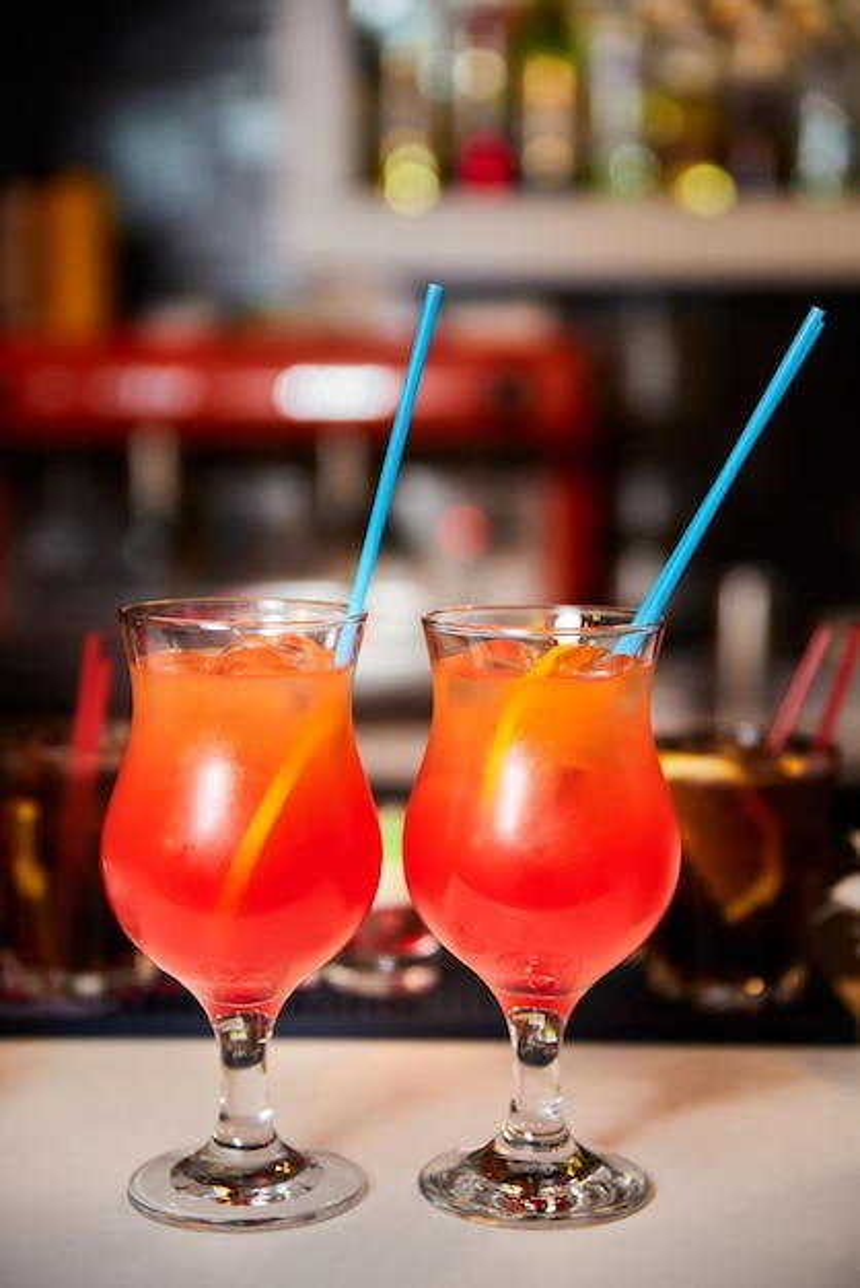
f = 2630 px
How long is it, the cocktail glass at (243,865) (inches)? Return JSON. -> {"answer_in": 7.2}
I need the width of the cocktail glass at (243,865). Answer in inches. Return JSON. -> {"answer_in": 3.2}
